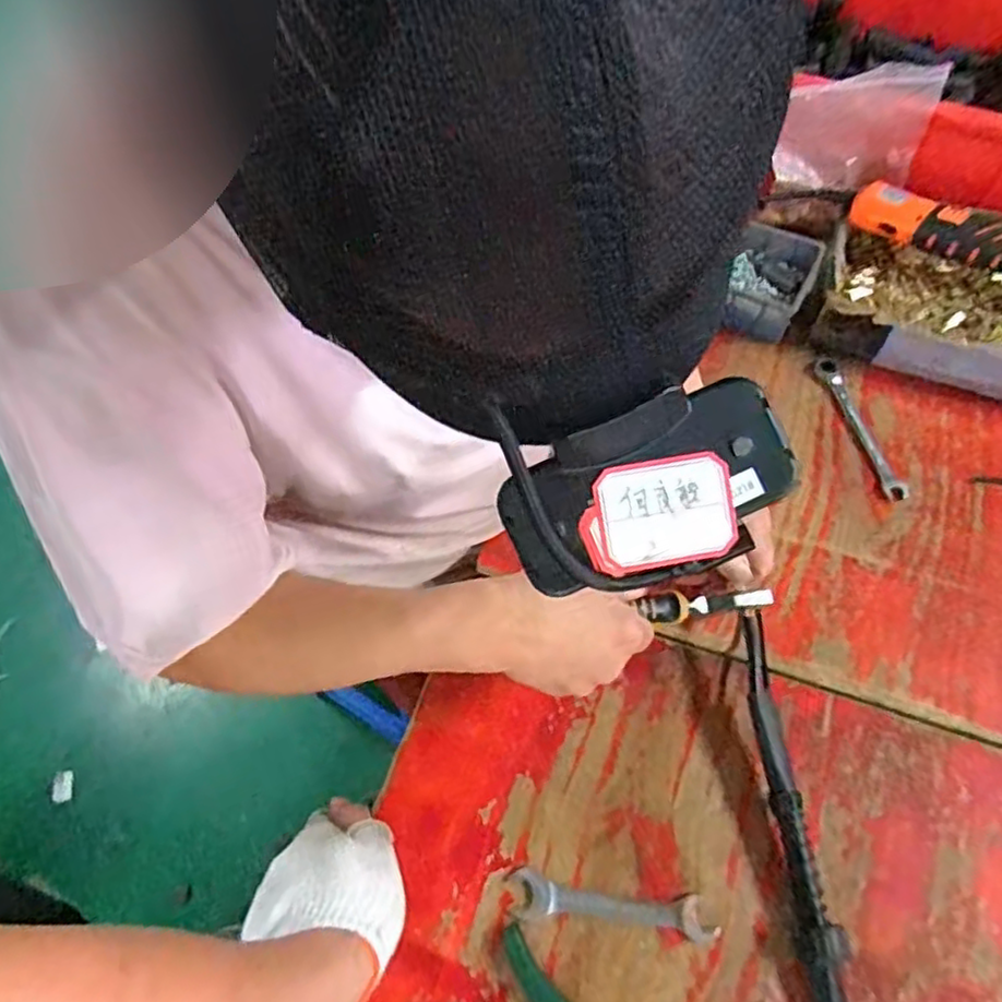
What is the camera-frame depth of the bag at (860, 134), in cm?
68.3
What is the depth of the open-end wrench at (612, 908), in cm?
48.4
